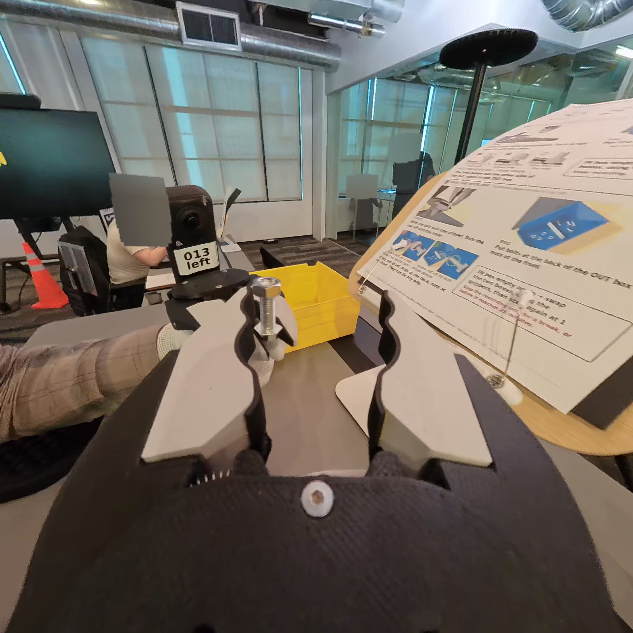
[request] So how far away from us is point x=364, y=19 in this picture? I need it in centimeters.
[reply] The camera is 298.2 centimeters from point x=364, y=19.
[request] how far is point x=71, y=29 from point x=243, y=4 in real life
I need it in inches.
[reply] Around 82.6 inches, point to point.
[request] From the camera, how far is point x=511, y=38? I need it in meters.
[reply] Maybe 1.143 meters.
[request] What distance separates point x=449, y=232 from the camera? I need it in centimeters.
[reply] It's roughly 33.3 centimeters from the lens.
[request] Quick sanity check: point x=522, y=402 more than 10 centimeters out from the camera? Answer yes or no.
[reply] yes
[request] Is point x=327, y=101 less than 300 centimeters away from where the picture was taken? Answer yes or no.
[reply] no
